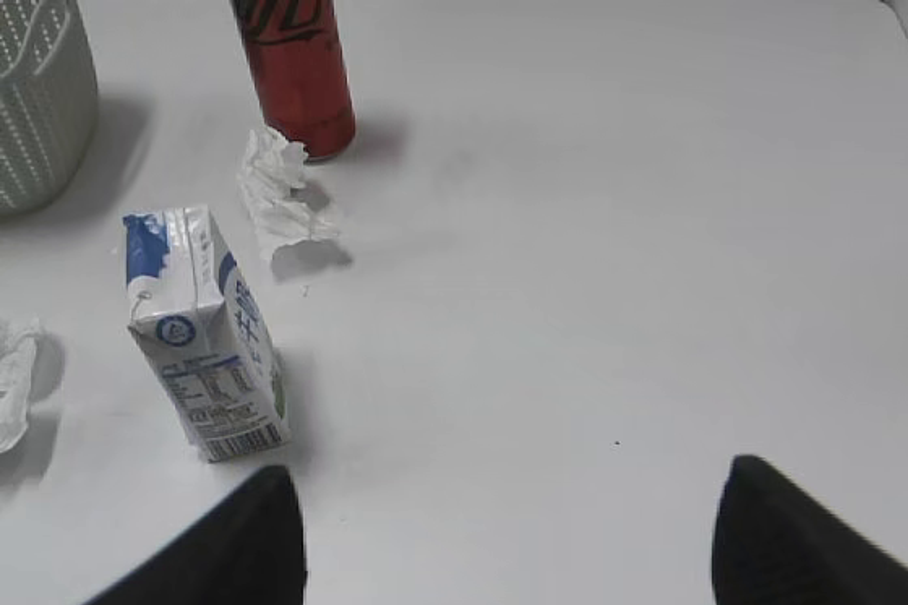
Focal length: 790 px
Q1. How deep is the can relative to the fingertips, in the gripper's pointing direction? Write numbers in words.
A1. thirty-eight centimetres

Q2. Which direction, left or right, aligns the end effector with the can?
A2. left

